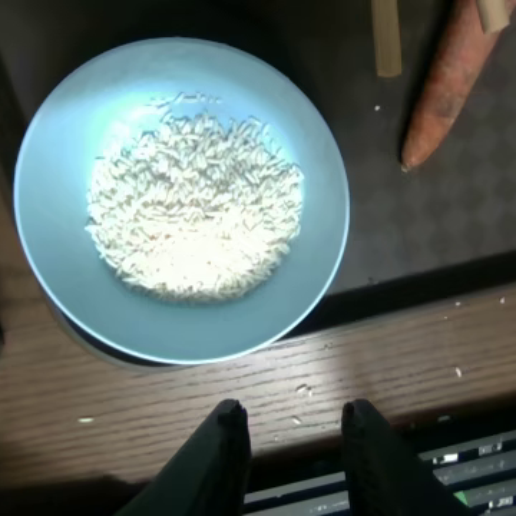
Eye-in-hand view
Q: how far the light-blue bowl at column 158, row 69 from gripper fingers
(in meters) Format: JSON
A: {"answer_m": 0.139}
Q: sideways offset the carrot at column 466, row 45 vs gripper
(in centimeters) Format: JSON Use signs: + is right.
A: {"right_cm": 7.1}
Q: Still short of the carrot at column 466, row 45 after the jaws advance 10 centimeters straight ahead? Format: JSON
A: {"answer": true}
